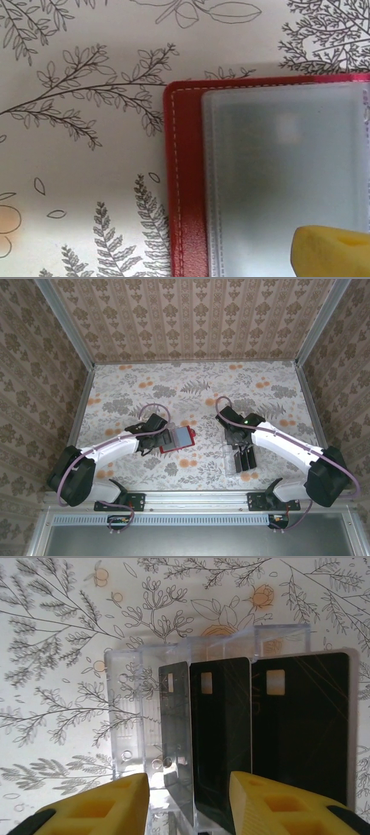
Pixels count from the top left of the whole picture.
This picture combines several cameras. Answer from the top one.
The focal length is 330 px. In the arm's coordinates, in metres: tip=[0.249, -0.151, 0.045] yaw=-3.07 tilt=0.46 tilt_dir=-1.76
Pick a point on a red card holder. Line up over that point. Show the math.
Red card holder: at (182, 203)
Spot straight below the gripper: (140, 207)
Error right in the picture ≈ 0.016 m
Error up in the picture ≈ 0.002 m
Picture right, in the arm's axes = (cos(yaw), sin(yaw)) = (cos(-3.07), sin(-3.07)) = (-0.997, -0.072)
Picture up, in the arm's axes = (-sin(yaw), cos(yaw)) = (0.072, -0.997)
Move = error right × picture right + error up × picture up = 0.016 × (-0.997, -0.072) + 0.002 × (0.072, -0.997) = (-0.016, -0.003) m
New position = tip + move = (0.249, -0.151) + (-0.016, -0.003) = (0.233, -0.154) m
Length of the move = √((-0.016)² + (-0.003)²) = 0.016 m
Lined up before the move (within 0.02 m)? 0.016 < 0.02, so yes
